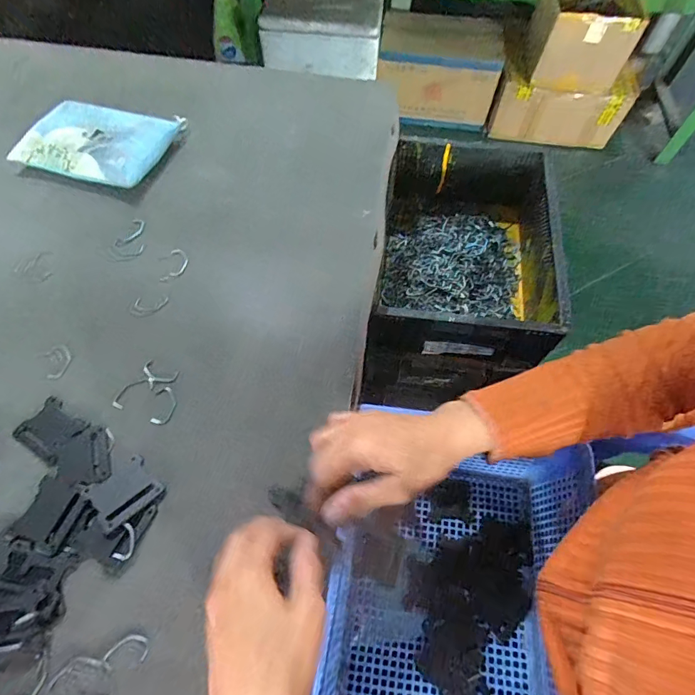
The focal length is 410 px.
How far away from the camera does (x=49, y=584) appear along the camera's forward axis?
30.4 centimetres

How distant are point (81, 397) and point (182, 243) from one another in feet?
0.64

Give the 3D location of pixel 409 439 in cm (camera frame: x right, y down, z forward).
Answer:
(4.7, 6.9, 31.1)

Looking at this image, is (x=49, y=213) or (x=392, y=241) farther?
(x=392, y=241)

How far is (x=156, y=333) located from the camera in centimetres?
41.1

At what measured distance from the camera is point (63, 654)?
0.958ft

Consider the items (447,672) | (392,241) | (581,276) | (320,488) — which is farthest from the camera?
(581,276)

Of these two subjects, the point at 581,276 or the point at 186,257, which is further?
the point at 581,276

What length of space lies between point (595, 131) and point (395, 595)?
1876mm

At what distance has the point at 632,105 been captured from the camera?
161.0 centimetres

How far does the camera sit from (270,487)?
345 mm

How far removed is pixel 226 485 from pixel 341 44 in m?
1.48

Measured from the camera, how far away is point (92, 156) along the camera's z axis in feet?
1.59

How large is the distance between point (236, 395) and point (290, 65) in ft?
4.74

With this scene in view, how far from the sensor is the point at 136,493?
33.8 centimetres

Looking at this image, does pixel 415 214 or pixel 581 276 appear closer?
pixel 415 214

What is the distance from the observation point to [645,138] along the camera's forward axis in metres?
1.70

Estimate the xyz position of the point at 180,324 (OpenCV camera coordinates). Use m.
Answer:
(-0.169, -0.023, 0.420)

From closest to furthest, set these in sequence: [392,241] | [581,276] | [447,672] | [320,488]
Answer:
[320,488]
[447,672]
[392,241]
[581,276]

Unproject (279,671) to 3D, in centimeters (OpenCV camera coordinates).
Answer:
(-3.4, 16.5, 21.1)

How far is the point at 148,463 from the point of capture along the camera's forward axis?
13.87 inches

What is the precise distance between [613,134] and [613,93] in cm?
19.7

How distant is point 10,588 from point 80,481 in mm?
80
